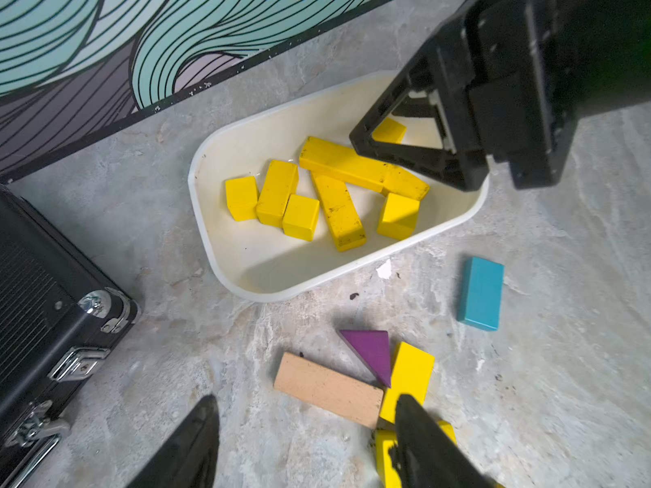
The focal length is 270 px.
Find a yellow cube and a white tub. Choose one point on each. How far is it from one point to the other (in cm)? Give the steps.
Yellow cube: at (301, 217), depth ≈ 26.0 cm
White tub: at (266, 265), depth ≈ 27.9 cm
Gap in the image plane ≈ 5.6 cm
Depth gap = 27.9 − 26.0 = 1.9 cm
Straight-line distance = √(gap in the image plane² + depth gap²) = √(5.6² + 1.9²) = 5.9 cm
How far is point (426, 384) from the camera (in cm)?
22.9
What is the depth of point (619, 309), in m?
0.256
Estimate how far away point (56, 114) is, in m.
0.335
